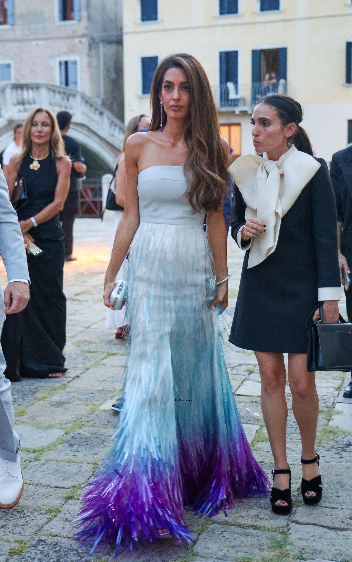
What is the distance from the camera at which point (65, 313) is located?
16.2ft

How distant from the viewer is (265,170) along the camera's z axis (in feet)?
9.06

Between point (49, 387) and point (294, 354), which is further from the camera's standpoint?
point (49, 387)

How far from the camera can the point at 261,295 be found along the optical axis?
2770 millimetres

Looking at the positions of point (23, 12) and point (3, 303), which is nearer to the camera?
point (3, 303)

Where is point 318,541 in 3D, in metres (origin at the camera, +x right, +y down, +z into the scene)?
(0.53, 0.97, 2.50)

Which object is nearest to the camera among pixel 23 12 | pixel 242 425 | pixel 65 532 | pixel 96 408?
pixel 65 532

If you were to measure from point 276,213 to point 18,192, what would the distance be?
2515mm

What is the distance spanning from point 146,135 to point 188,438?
4.11 feet

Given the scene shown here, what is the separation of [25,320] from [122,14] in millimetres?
27342

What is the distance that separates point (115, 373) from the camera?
4.79 m

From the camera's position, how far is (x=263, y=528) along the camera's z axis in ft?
8.55

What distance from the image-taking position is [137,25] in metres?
27.9

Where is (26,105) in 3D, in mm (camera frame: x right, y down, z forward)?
(-5085, -5975, 22969)

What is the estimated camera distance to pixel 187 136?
9.00 feet

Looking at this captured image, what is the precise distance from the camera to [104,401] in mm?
4184

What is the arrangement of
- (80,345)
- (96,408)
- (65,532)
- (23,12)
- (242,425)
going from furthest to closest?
(23,12)
(80,345)
(96,408)
(242,425)
(65,532)

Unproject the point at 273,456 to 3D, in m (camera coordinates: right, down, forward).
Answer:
(0.41, 0.73, 2.79)

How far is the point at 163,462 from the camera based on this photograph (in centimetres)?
253

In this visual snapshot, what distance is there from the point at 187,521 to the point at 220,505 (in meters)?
0.16

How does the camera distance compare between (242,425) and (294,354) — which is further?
(242,425)

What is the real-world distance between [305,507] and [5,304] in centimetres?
148

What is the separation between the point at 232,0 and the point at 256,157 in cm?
2629
